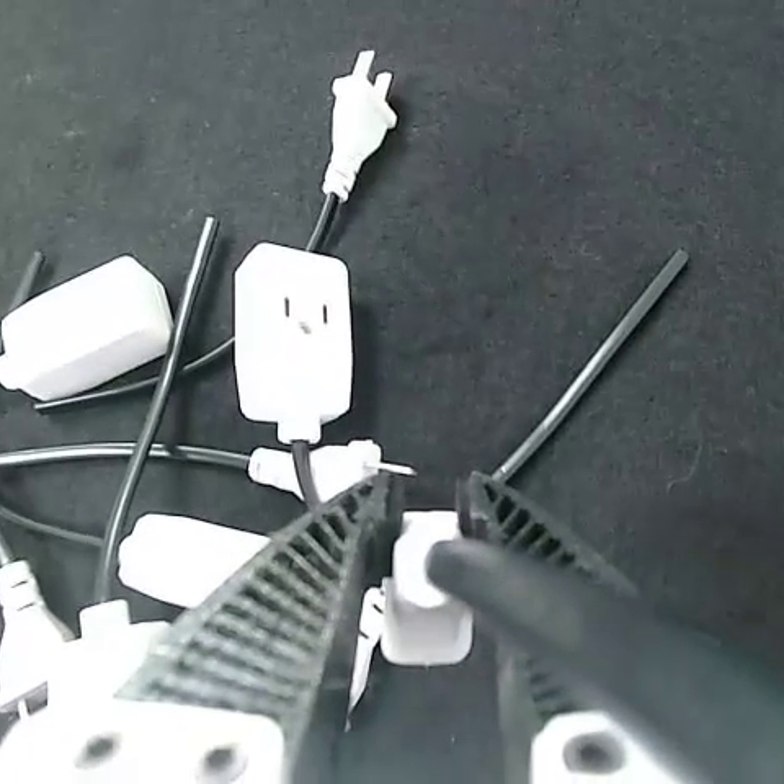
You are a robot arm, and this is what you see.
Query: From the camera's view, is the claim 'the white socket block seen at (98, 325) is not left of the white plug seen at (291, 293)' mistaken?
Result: Yes.
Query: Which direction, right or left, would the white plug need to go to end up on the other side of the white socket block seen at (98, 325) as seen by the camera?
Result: Left.
